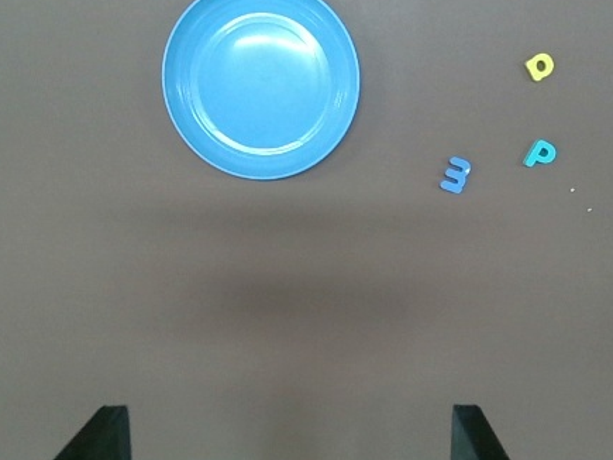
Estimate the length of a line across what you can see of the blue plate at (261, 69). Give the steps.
Real size ≈ 19.6 cm
Edge pixels: (162, 78), (358, 78)
Size in the image = 358 − 162 = 196 px
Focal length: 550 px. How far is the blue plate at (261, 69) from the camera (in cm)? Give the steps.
Depth = focal length × real size / size in the image = 550 × 19.6 / 196 = 55.0 cm
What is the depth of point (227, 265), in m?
0.615
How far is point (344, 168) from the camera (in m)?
0.591
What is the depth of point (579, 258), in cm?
61.7
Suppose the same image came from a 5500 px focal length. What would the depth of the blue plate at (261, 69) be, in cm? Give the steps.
Depth = focal length × real size / size in the image = 5500 × 19.6 / 196 = 550.0 cm
